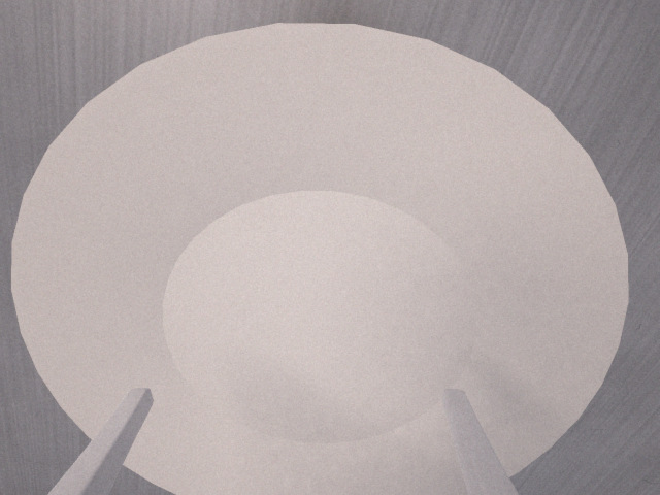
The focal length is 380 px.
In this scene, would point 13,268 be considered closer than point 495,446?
Yes

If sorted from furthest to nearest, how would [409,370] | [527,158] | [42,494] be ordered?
[42,494]
[409,370]
[527,158]

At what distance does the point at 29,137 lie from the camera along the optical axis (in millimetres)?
111

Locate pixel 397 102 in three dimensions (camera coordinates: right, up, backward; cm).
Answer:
(1.6, 3.5, -9.3)

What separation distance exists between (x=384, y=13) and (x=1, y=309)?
16.1cm

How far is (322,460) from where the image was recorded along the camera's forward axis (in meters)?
0.16

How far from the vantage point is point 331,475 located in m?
0.16

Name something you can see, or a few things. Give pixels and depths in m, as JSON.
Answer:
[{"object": "plate", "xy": [319, 264], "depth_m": 0.123}]

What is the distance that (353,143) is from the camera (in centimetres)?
10.0

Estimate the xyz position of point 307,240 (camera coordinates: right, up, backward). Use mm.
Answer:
(-7, 2, -119)

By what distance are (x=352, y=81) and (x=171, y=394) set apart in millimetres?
128

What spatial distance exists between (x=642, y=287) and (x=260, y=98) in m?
0.14

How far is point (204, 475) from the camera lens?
159 mm

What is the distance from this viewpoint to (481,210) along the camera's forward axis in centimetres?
10.8

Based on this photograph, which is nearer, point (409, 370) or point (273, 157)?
point (273, 157)

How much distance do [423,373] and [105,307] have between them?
0.11m

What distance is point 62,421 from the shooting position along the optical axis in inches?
6.43

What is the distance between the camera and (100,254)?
4.52 inches
